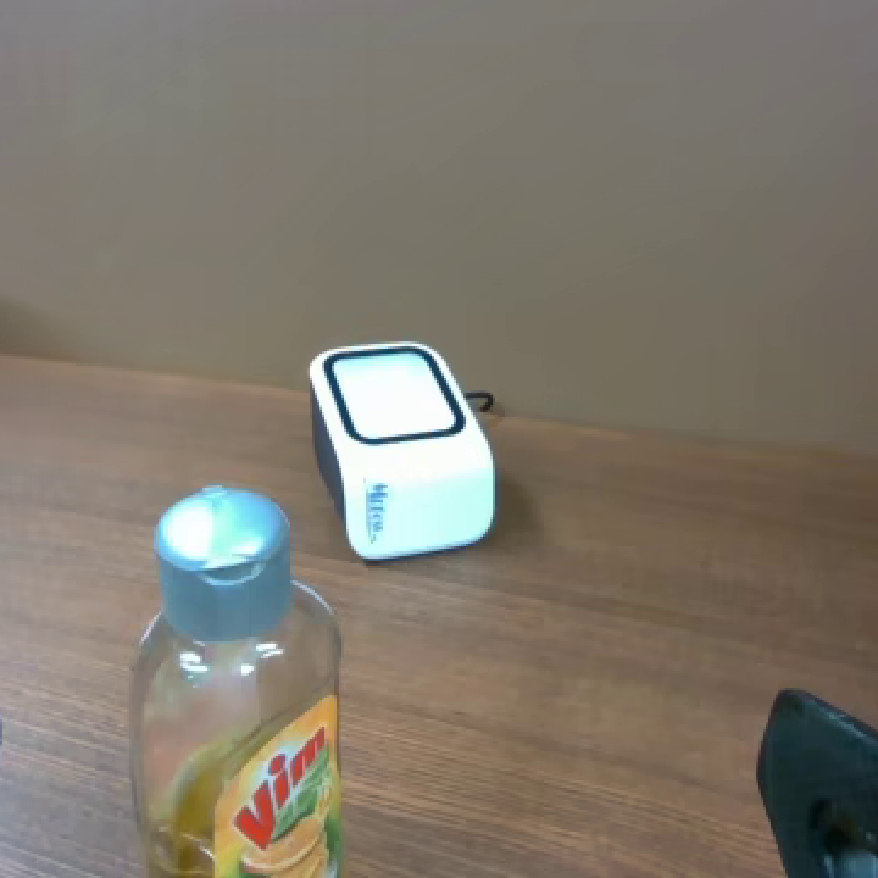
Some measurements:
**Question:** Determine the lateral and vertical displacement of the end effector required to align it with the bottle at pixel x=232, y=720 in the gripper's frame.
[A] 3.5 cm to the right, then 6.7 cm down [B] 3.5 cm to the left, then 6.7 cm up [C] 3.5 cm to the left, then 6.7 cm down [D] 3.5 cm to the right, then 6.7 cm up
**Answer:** C

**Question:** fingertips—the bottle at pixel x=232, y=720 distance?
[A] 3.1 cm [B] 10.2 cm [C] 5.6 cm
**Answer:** B

